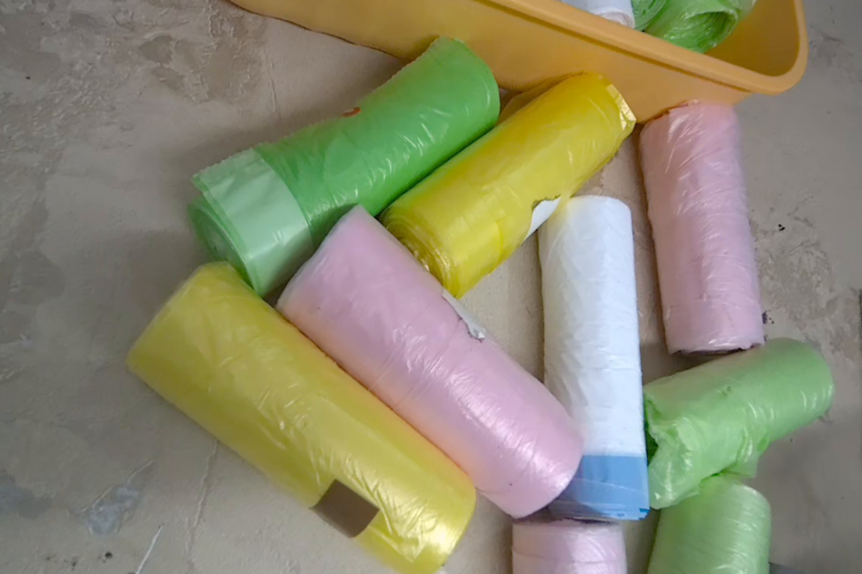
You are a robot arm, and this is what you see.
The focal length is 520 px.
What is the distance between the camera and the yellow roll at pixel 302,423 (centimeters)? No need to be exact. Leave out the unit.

17

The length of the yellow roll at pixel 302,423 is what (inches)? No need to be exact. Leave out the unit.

5

